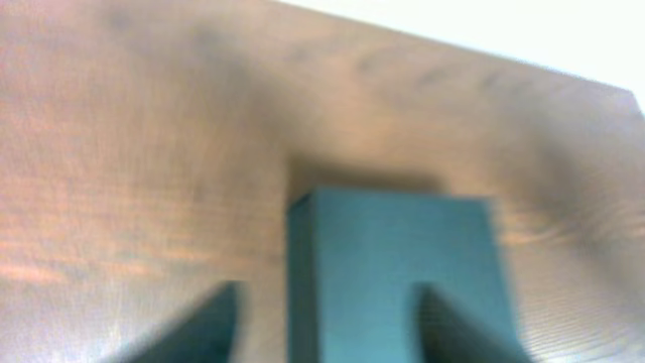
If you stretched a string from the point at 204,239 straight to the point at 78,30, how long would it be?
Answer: distance from the point at 204,239 to the point at 78,30 is roughly 252 mm
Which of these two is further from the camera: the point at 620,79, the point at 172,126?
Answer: Checking the point at 620,79 against the point at 172,126, the farther from the camera turns out to be the point at 620,79.
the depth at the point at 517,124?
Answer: The camera sees the point at 517,124 at a depth of 576 mm.
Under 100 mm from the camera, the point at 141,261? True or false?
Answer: false
